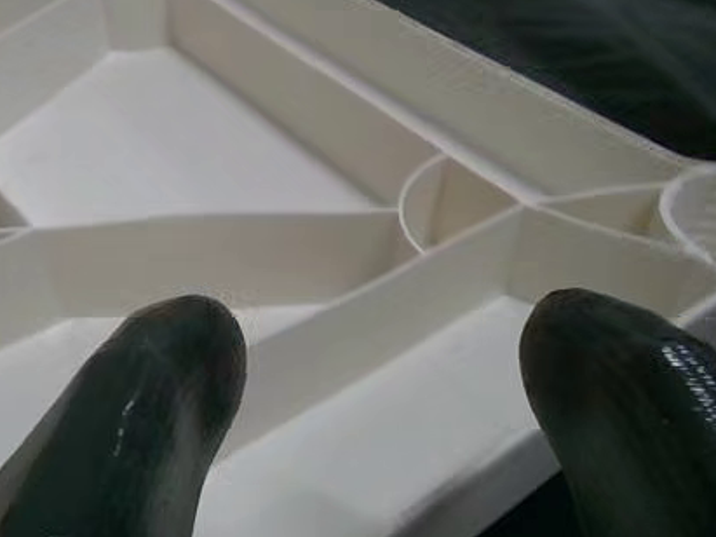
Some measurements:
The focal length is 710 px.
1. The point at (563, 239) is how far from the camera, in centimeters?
17.6 cm
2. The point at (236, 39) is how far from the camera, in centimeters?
27.5 cm
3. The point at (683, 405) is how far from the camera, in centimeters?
6.8 cm
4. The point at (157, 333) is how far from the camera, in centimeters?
8.1 cm
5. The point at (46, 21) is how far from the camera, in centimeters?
26.3 cm
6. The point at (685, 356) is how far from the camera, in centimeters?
7.3 cm
